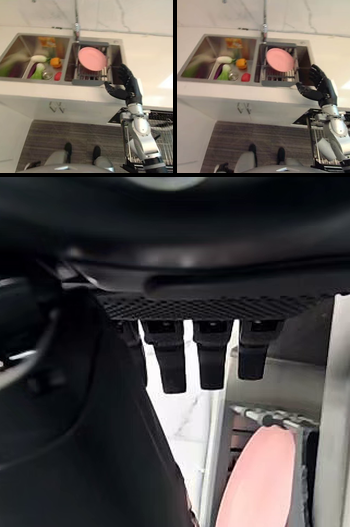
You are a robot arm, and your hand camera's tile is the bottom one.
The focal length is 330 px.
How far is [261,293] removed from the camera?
0.217ft

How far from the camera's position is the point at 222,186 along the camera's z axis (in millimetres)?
47

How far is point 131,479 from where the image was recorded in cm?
6.8

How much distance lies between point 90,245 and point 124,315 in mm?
36

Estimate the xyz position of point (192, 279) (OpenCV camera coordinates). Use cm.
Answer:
(0.3, -1.4, 6.3)

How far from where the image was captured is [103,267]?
0.057 meters

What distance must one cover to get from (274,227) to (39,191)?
0.034m

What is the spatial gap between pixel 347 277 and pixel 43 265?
0.056 metres

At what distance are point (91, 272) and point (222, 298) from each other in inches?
1.08

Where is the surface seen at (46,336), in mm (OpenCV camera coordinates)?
(-21, -2, 57)

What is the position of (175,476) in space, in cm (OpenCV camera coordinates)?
(0.0, 3.2, 8.4)

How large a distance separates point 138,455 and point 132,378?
0.054ft

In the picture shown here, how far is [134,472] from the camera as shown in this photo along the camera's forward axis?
0.069 m

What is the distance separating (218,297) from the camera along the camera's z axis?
6.8 centimetres

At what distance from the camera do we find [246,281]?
0.063m

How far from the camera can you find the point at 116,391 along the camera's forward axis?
6.7cm

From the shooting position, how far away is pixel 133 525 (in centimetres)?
6.9
